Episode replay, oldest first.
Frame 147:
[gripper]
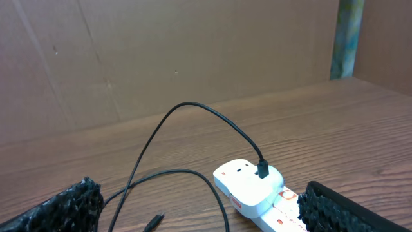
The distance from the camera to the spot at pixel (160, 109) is 0.63 meters.
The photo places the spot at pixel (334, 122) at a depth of 0.44 meters.
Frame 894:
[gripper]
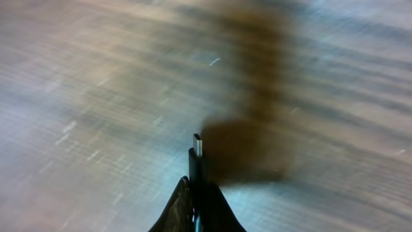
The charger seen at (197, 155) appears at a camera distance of 0.10 meters.
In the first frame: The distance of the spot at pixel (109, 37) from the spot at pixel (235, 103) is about 0.38 meters.
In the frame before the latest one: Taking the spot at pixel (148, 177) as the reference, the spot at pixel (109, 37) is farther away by 0.16 meters.
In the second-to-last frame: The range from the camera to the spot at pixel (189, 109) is 0.63 meters.
